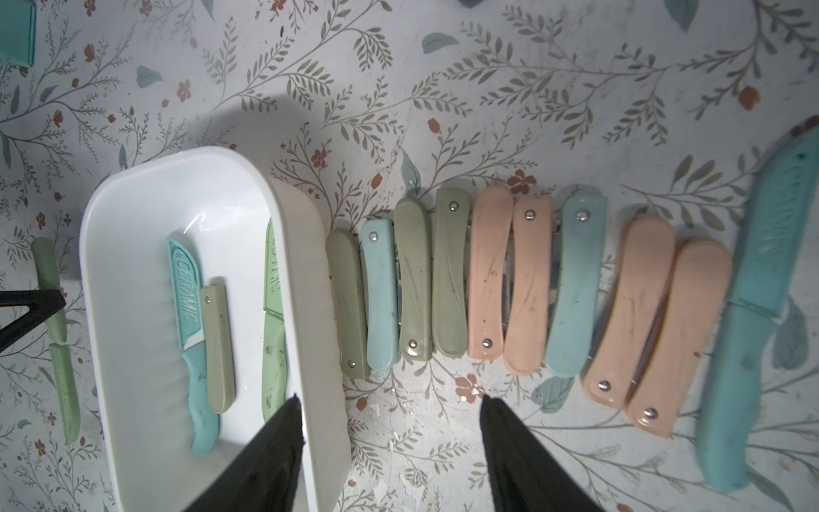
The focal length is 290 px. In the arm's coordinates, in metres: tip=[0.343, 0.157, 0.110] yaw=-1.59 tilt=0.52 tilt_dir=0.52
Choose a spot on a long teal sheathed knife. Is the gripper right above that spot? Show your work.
Long teal sheathed knife: at (735, 379)
Where the gripper would land: (439, 334)
Gap right in the image ≈ 0.148 m
Gap up in the image ≈ -0.009 m
Image right, in the arm's axes = (cos(yaw), sin(yaw)) = (cos(-1.59), sin(-1.59)) = (-0.019, -1.000)
Image up, in the arm's axes = (-sin(yaw), cos(yaw)) = (1.000, -0.019)
Move = gap right · image right + gap up · image up = 0.148 · (-0.019, -1.000) + (-0.009) · (1.000, -0.019) = (-0.012, -0.148) m
New position = tip + move = (0.343, 0.157) + (-0.012, -0.148) = (0.331, 0.009) m
Length of the move = √((-0.012)² + (-0.148)²) = 0.148 m
Lined up (within 0.02 m)? 0.148 ≥ 0.02, so no
